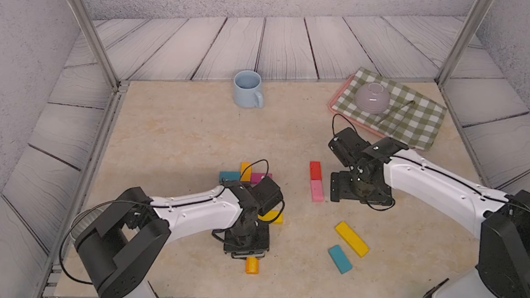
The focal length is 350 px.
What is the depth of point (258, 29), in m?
1.113
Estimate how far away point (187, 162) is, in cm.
102.8
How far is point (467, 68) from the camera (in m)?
1.140
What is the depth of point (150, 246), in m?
0.445
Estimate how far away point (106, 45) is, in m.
1.154
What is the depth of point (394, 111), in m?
1.133
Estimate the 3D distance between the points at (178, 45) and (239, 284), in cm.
74.2
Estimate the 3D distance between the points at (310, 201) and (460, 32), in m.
0.727
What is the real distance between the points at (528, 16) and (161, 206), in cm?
97.4
